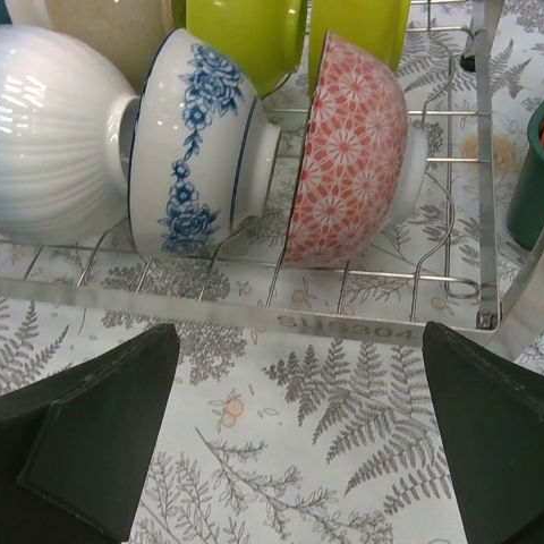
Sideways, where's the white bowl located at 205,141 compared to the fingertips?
I'd say 4.1 cm left.

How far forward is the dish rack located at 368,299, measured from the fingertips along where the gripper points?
The dish rack located at 368,299: 9.0 cm.

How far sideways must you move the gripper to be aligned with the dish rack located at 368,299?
My estimate is 4.3 cm right.

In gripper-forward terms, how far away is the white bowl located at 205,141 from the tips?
8.6 cm.

